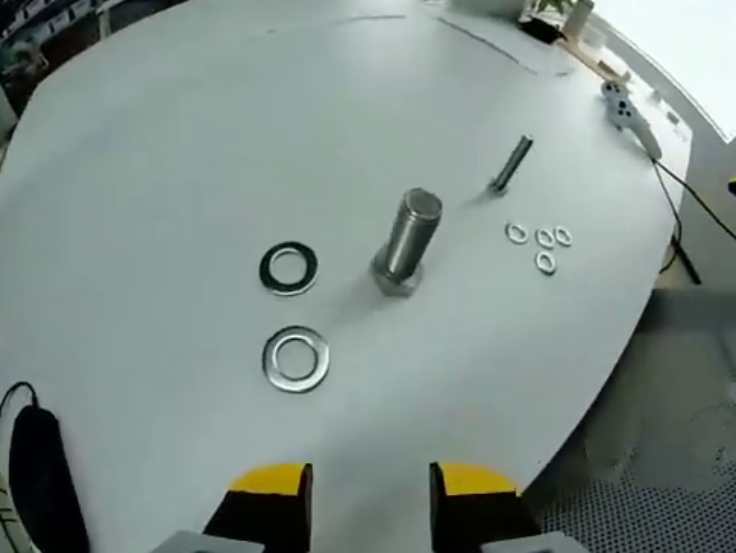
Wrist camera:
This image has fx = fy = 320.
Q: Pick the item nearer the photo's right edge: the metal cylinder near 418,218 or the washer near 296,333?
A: the metal cylinder
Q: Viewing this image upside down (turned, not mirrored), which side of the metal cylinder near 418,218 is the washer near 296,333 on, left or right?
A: right
